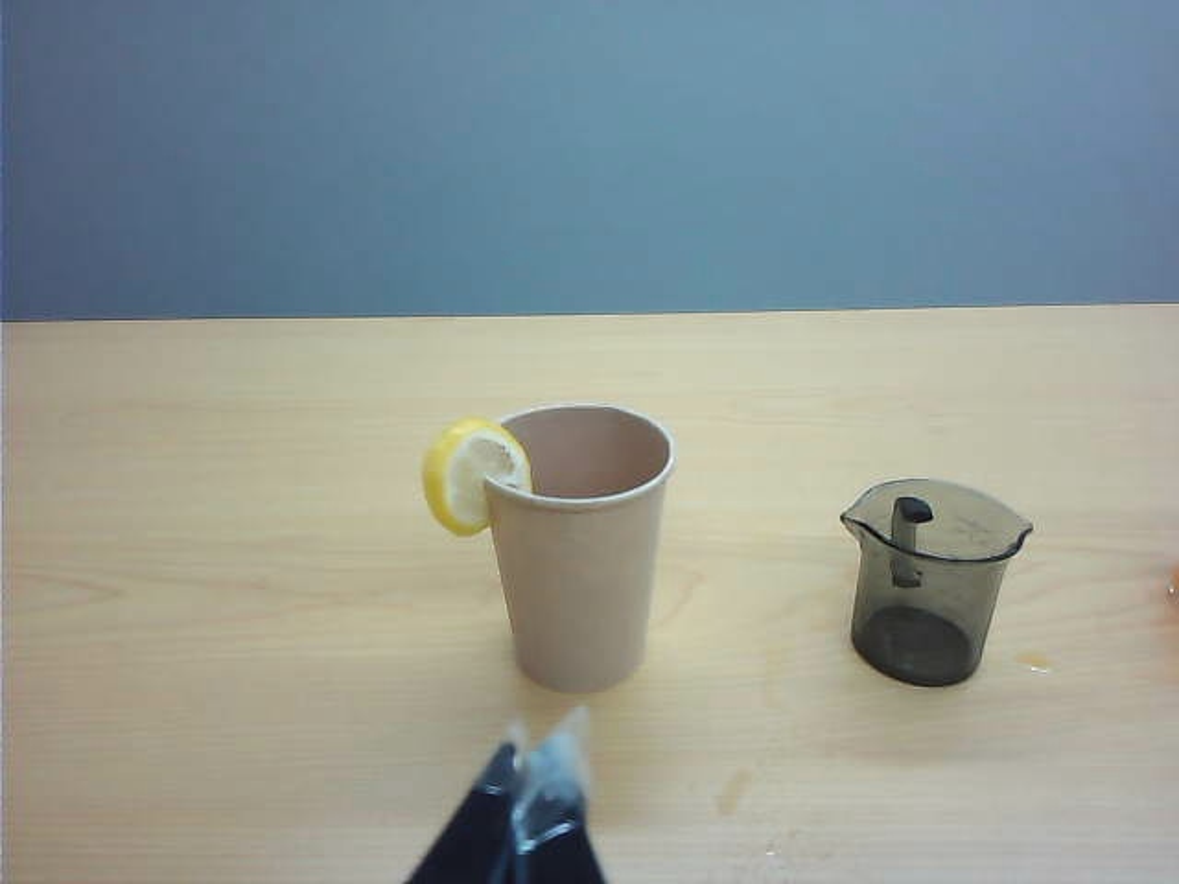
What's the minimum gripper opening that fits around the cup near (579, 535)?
Best guess: 2.3 inches.
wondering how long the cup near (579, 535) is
Somewhere around 4.3 inches.
